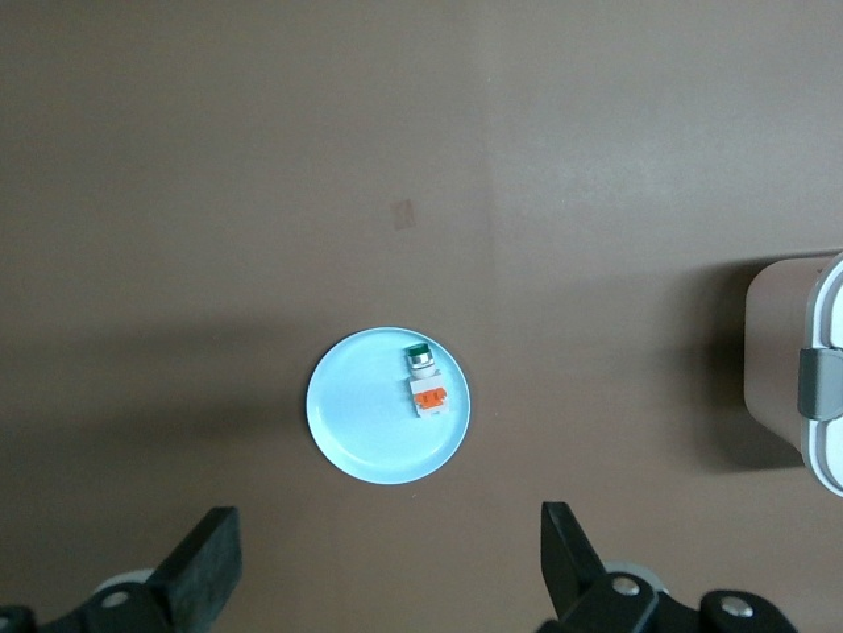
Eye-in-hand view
jaw tip to the blue plate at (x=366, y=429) distance (metres):
0.44
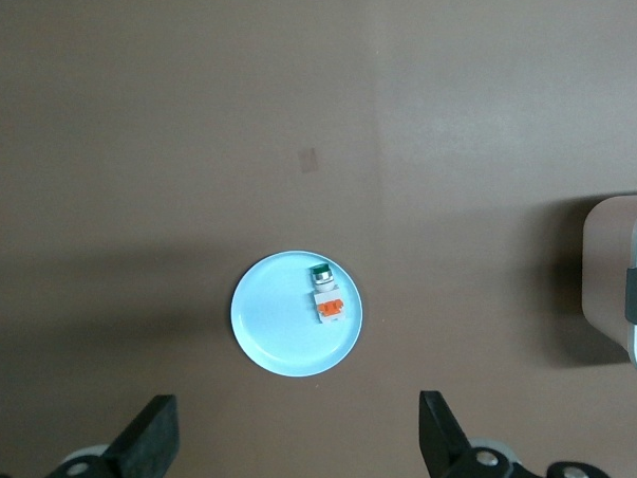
jaw tip to the blue plate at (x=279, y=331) distance (metres):
0.43
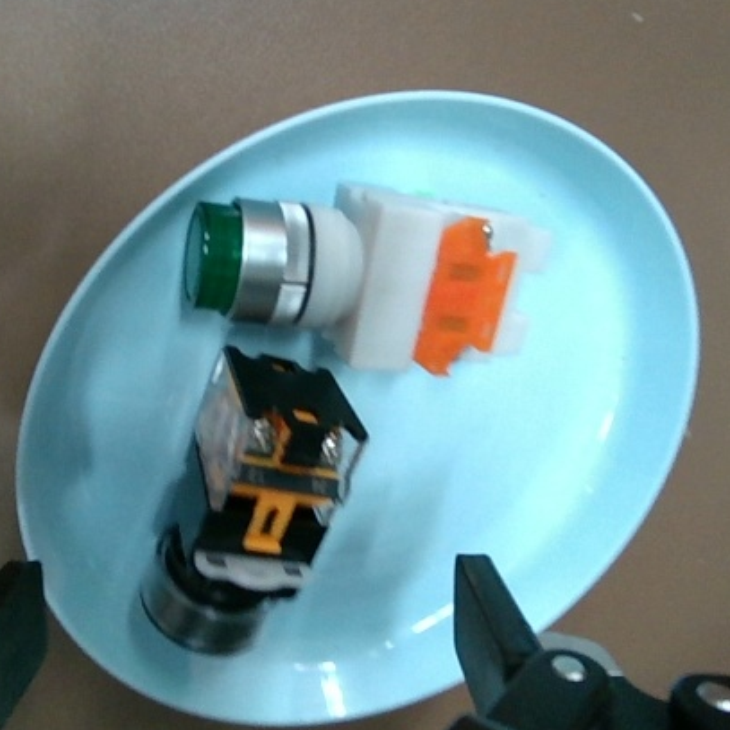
jaw tip to the blue plate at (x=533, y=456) distance (metres):
0.10
